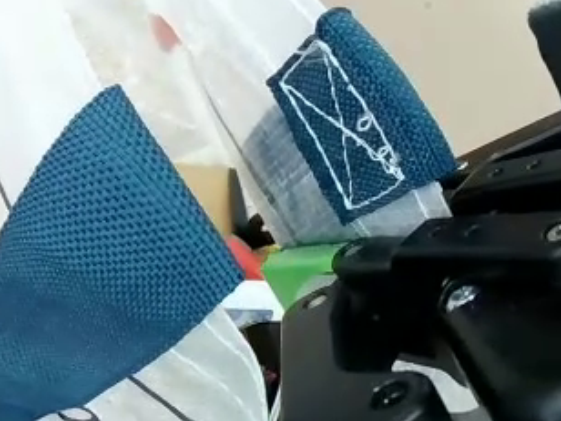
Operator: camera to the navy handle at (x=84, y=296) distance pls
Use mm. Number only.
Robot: 117
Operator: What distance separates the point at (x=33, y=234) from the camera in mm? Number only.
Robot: 113
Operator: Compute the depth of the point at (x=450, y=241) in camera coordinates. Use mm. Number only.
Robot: 93
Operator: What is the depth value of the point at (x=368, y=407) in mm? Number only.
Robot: 76
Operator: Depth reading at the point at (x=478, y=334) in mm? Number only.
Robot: 81
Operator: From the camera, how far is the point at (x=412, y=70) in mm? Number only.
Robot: 496
